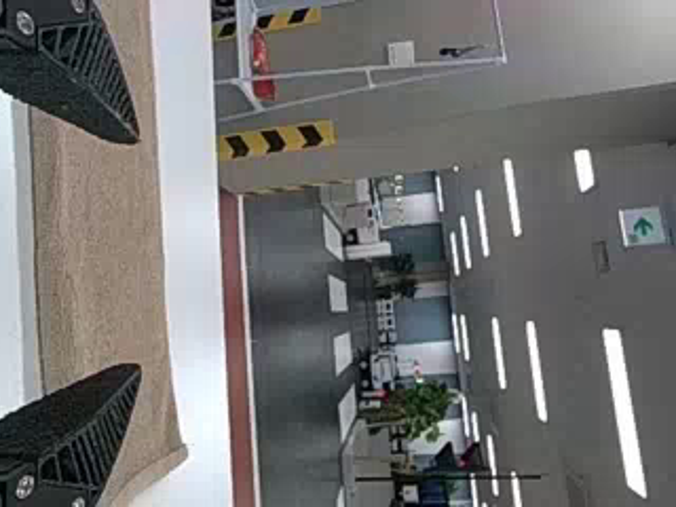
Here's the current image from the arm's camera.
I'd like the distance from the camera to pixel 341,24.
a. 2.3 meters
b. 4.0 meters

a

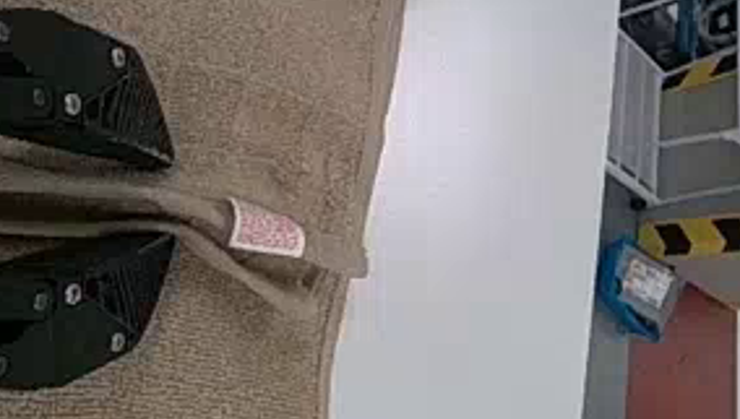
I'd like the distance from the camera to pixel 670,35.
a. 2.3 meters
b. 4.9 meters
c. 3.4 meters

a

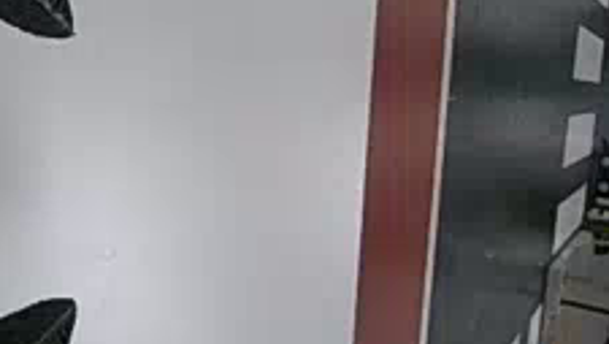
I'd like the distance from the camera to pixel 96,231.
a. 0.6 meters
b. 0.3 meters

b

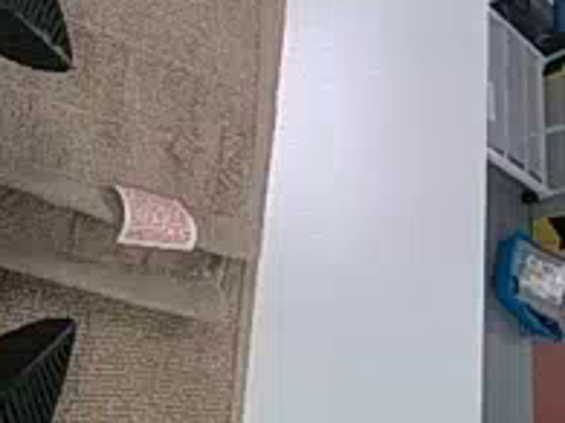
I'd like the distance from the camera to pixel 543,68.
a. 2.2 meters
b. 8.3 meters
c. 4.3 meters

a

